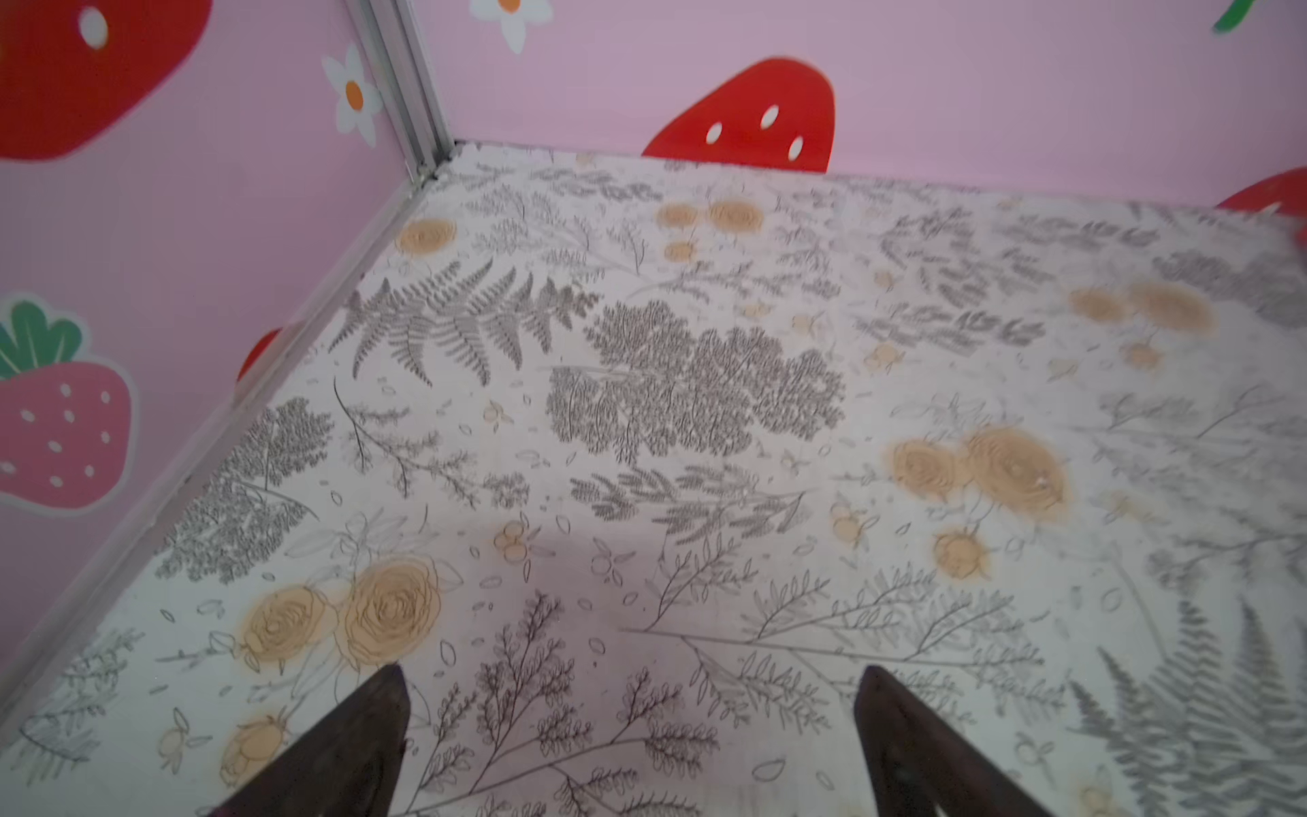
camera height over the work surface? The camera is at 18.1 centimetres.
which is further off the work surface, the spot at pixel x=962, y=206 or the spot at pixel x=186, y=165 It's the spot at pixel x=186, y=165.
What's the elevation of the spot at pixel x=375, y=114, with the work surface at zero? Its height is 2.0 centimetres.
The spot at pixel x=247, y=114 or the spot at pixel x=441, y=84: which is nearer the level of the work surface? It's the spot at pixel x=441, y=84.
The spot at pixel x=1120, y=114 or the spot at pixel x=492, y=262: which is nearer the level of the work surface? The spot at pixel x=492, y=262 is lower.
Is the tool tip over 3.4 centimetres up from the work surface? Yes.
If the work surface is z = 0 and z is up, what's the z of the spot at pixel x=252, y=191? It's 3.5 centimetres up.
